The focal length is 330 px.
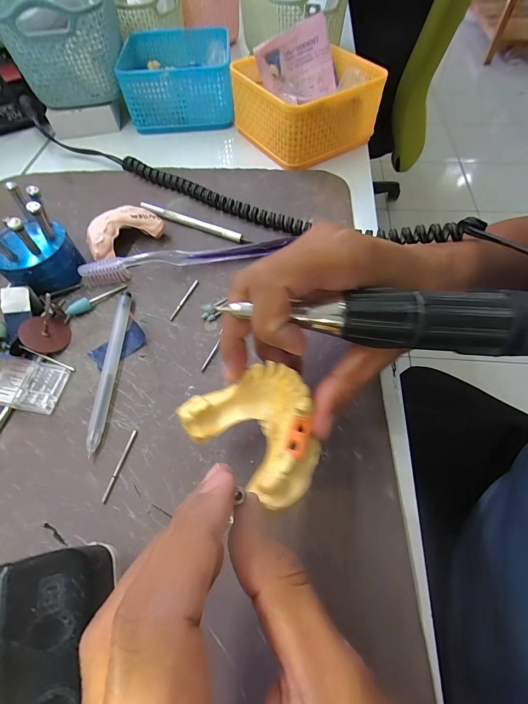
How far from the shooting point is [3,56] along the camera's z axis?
14.59 inches

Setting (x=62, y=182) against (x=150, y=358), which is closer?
(x=150, y=358)

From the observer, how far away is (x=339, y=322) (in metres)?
0.15

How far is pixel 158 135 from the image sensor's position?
419mm

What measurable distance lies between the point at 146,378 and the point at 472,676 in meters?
0.39

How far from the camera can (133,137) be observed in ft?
1.41

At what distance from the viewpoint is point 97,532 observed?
7.31 inches

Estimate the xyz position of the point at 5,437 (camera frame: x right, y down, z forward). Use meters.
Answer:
(-0.169, 0.056, 0.216)

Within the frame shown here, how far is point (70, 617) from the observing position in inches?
4.87

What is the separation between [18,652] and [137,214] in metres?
0.29

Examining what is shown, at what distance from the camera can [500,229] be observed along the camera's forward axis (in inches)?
11.82

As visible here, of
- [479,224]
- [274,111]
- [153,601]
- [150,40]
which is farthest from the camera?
[150,40]

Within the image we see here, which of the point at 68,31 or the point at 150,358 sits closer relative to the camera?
the point at 150,358

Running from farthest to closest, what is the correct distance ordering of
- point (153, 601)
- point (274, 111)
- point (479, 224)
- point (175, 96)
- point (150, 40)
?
1. point (150, 40)
2. point (175, 96)
3. point (274, 111)
4. point (479, 224)
5. point (153, 601)

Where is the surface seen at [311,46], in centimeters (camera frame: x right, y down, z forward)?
(5.3, -33.6, 36.2)

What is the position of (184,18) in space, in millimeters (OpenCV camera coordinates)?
(-121, -507, 502)

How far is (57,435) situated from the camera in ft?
0.71

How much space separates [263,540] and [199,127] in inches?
18.29

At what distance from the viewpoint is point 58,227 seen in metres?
0.27

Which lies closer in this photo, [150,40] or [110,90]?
[110,90]

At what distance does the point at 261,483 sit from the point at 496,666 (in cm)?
32.5

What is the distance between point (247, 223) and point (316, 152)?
0.12 m

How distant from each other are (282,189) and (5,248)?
0.825 ft
